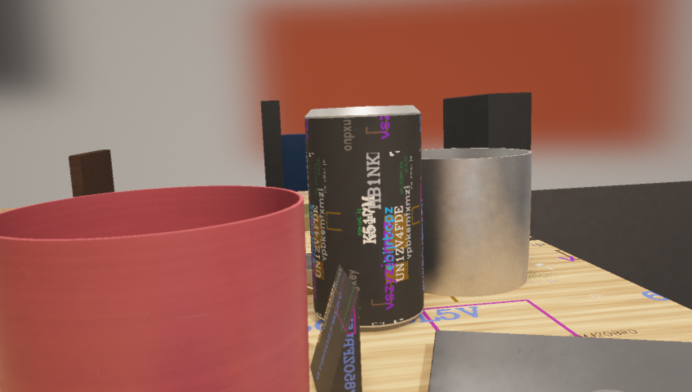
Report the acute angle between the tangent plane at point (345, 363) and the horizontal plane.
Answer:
~90 deg.
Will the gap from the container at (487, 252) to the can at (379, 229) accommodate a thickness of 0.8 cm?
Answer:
Yes.
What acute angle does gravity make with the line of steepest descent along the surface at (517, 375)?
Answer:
~90 deg.
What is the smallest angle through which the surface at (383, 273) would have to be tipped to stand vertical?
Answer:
~0 deg.
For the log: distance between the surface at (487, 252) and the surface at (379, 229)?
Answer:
~9.3 cm.
